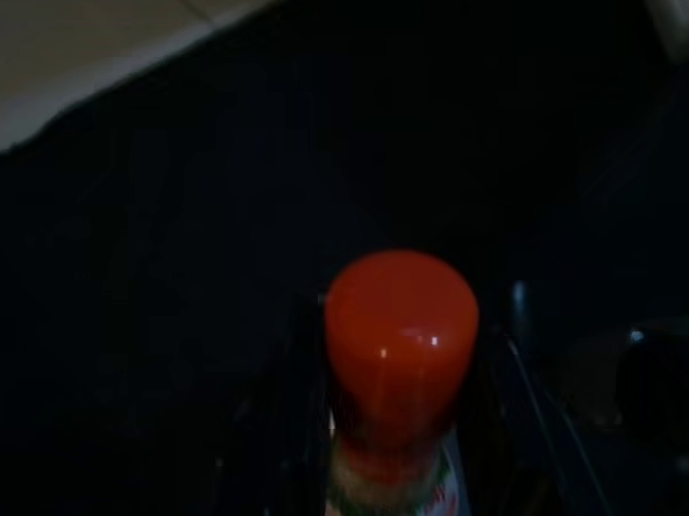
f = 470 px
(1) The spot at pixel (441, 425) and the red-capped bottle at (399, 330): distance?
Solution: Around 2.4 cm.
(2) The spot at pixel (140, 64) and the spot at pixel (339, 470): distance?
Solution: Around 55.5 cm.
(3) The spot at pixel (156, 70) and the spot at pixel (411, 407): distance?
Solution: Around 56.2 cm.
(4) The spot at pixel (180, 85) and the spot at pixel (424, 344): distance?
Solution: Around 54.9 cm.
